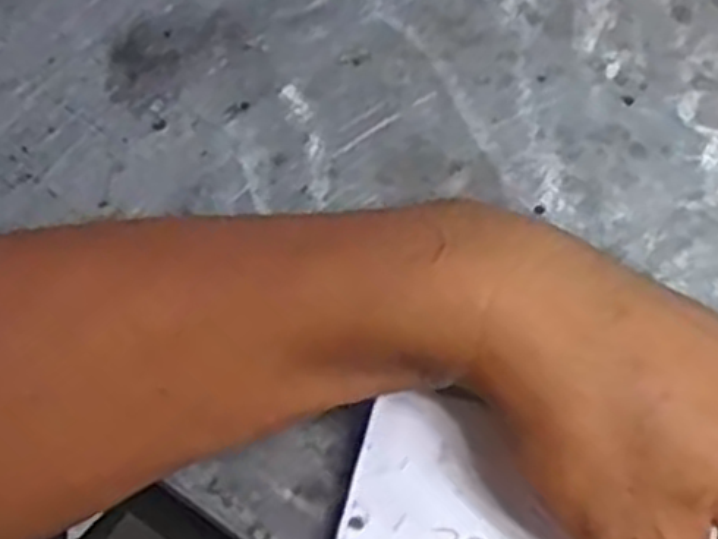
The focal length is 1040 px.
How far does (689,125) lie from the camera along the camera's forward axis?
37.7 centimetres

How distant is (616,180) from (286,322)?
162 mm

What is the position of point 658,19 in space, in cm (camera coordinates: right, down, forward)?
(11.2, -9.4, 39.1)

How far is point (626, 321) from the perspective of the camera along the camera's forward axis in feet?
0.84

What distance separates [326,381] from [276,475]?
0.08 m

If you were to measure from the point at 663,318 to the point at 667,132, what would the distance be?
138 millimetres

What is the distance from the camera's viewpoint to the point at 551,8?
0.40m

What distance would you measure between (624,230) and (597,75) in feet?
0.21

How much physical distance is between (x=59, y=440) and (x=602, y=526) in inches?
5.76

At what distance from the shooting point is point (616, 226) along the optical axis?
14.44 inches

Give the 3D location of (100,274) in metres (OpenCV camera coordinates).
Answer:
(-0.070, 0.001, 0.282)

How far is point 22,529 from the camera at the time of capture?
1.030ft

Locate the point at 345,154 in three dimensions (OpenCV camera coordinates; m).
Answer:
(-0.005, -0.043, 0.388)

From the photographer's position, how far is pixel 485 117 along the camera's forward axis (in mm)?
387

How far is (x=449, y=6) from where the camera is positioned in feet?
1.33

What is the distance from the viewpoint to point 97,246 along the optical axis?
291mm

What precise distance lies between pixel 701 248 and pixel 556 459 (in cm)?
13.6

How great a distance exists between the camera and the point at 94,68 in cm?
41.0
